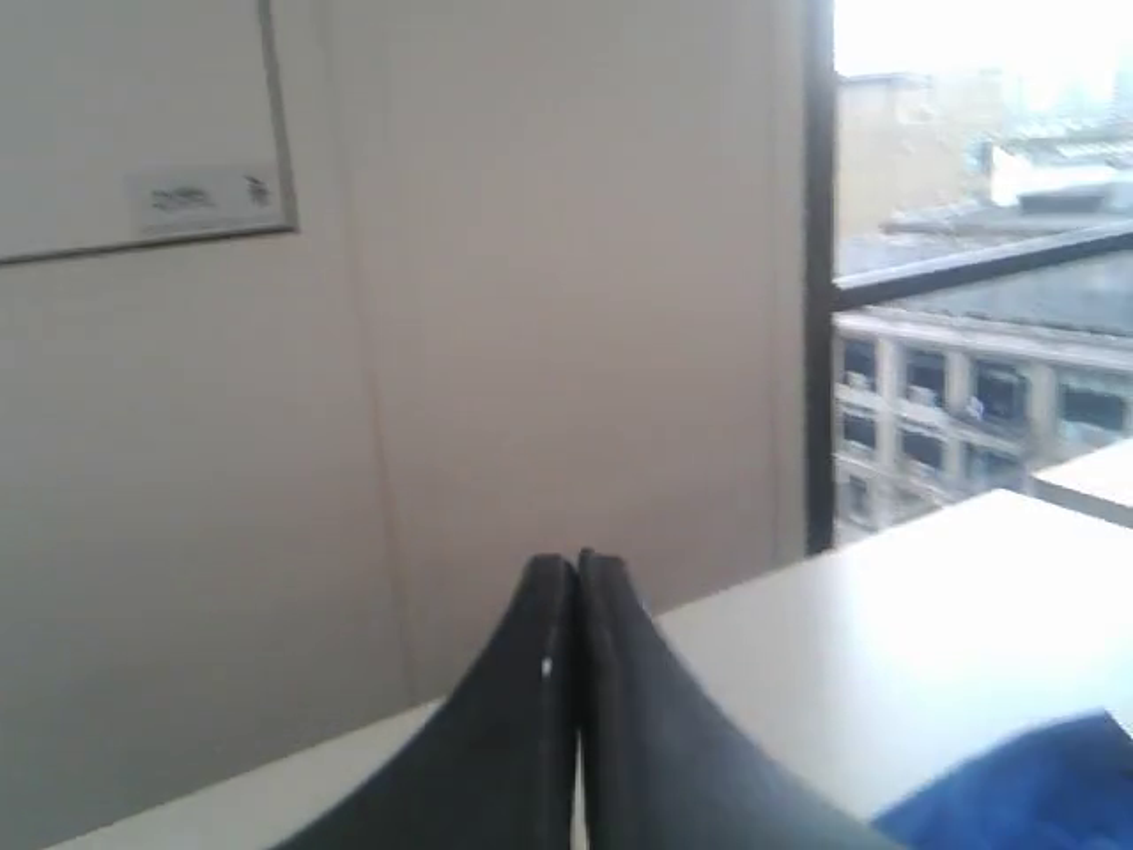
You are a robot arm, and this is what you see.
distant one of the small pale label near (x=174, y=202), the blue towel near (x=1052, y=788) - the small pale label
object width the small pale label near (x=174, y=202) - 54 millimeters
